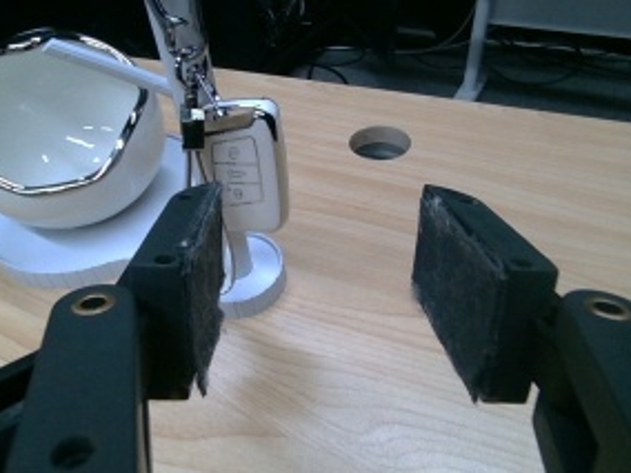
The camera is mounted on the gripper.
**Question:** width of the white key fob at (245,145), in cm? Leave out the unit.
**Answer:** 3.5

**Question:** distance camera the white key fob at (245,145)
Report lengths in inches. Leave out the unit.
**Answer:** 8.0

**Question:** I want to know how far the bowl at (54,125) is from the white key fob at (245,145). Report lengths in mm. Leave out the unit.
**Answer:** 227

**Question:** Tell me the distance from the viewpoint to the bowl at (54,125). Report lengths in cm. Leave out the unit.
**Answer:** 36.3

